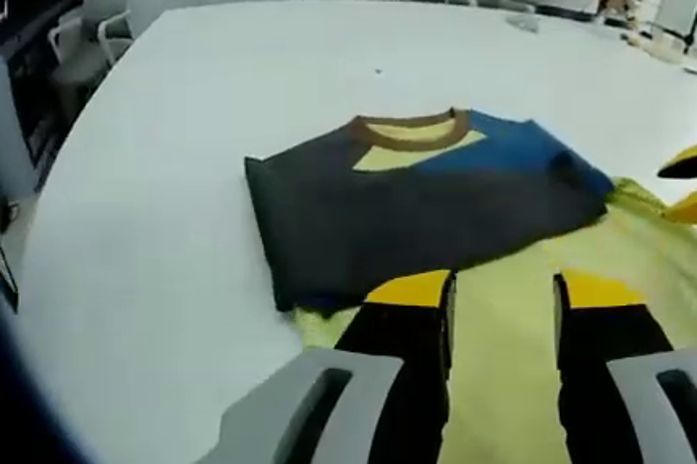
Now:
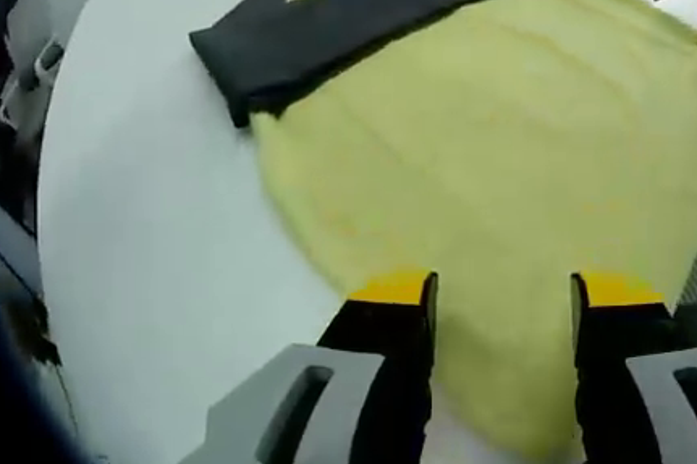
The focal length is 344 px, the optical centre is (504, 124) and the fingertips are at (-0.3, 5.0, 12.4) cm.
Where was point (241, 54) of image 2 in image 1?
[298, 226]
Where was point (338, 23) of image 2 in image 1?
[405, 226]
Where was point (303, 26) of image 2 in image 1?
[367, 215]
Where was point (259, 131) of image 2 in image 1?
[303, 330]
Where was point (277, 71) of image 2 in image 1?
[334, 271]
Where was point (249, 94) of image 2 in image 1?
[301, 295]
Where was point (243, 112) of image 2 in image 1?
[289, 301]
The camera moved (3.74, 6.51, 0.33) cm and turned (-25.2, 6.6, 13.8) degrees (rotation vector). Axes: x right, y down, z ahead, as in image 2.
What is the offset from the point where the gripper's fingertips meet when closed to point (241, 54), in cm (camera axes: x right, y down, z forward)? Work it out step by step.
Same point in image 1: (298, 226)
Lens distortion: too large to triangulate
Depth: about 18.6 cm
Right of the camera: about -18.4 cm
Down from the camera: about -4.9 cm
Offset = (right, down, depth) - fingertips = (-18.4, -4.9, 18.6) - (-0.3, 5.0, 12.4) = (-18.1, -9.9, 6.2) cm
Between the fingers? no
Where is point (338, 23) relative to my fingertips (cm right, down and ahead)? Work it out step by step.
Same point in image 1: (405, 226)
Lens distortion: too large to triangulate
Depth: about 23.1 cm
Right of the camera: about -12.5 cm
Down from the camera: about -7.6 cm
Offset = (right, down, depth) - fingertips = (-12.5, -7.6, 23.1) - (-0.3, 5.0, 12.4) = (-12.2, -12.6, 10.7) cm
Between the fingers? no
